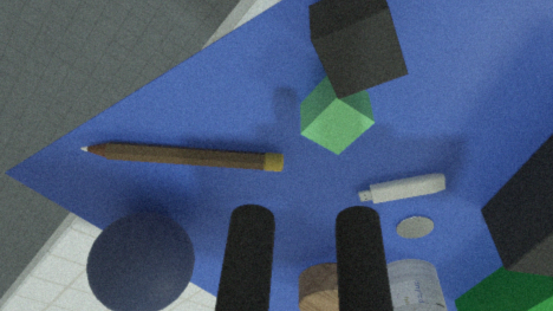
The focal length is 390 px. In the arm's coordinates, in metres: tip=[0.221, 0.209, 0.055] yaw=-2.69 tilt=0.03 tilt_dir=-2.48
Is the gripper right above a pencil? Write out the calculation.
Pencil: at (188, 155)
Spot straight below the gripper: (301, 50)
Gap right in the image ≈ -0.055 m
Gap up in the image ≈ -0.052 m
Image right, in the arm's axes = (cos(yaw), sin(yaw)) = (cos(-2.69), sin(-2.69)) = (-0.900, -0.436)
Image up, in the arm's axes = (-sin(yaw), cos(yaw)) = (0.436, -0.900)
Move = gap right × image right + gap up × image up = -0.055 × (-0.900, -0.436) + (-0.052) × (0.436, -0.900) = (0.027, 0.071) m
New position = tip + move = (0.221, 0.209) + (0.027, 0.071) = (0.248, 0.280) m
Length of the move = √(0.027² + 0.071²) = 0.076 m
Lined up (within 0.02 m)? 0.076 ≥ 0.02, so no
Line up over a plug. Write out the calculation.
Plug: at (404, 188)
Spot straight below the gripper: (301, 50)
Gap right in the image ≈ 0.056 m
Gap up in the image ≈ -0.082 m
Image right, in the arm's axes = (cos(yaw), sin(yaw)) = (cos(-2.69), sin(-2.69)) = (-0.900, -0.436)
Image up, in the arm's axes = (-sin(yaw), cos(yaw)) = (0.436, -0.900)
Move = gap right × image right + gap up × image up = 0.056 × (-0.900, -0.436) + (-0.082) × (0.436, -0.900) = (-0.086, 0.049) m
New position = tip + move = (0.221, 0.209) + (-0.086, 0.049) = (0.135, 0.258) m
Length of the move = √((-0.086)² + 0.049²) = 0.099 m
Lined up to begin with (within 0.02 m)? 0.099 ≥ 0.02, so no
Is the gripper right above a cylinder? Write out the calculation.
Cylinder: at (319, 291)
Spot straight below the gripper: (301, 50)
Gap right in the image ≈ 0.012 m
Gap up in the image ≈ -0.168 m
Image right, in the arm's axes = (cos(yaw), sin(yaw)) = (cos(-2.69), sin(-2.69)) = (-0.900, -0.436)
Image up, in the arm's axes = (-sin(yaw), cos(yaw)) = (0.436, -0.900)
Move = gap right × image right + gap up × image up = 0.012 × (-0.900, -0.436) + (-0.168) × (0.436, -0.900) = (-0.084, 0.146) m
New position = tip + move = (0.221, 0.209) + (-0.084, 0.146) = (0.137, 0.355) m
Length of the move = √((-0.084)² + 0.146²) = 0.168 m
Lined up (within 0.02 m)? 0.168 ≥ 0.02, so no
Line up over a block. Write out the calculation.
Block: at (334, 117)
Spot straight below the gripper: (301, 50)
Gap right in the image ≈ 0.013 m
Gap up in the image ≈ -0.019 m
Image right, in the arm's axes = (cos(yaw), sin(yaw)) = (cos(-2.69), sin(-2.69)) = (-0.900, -0.436)
Image up, in the arm's axes = (-sin(yaw), cos(yaw)) = (0.436, -0.900)
Move = gap right × image right + gap up × image up = 0.013 × (-0.900, -0.436) + (-0.019) × (0.436, -0.900) = (-0.020, 0.011) m
New position = tip + move = (0.221, 0.209) + (-0.020, 0.011) = (0.201, 0.220) m
Length of the move = √((-0.020)² + 0.011²) = 0.023 m
Lined up to begin with (within 0.02 m)? 0.023 ≥ 0.02, so no
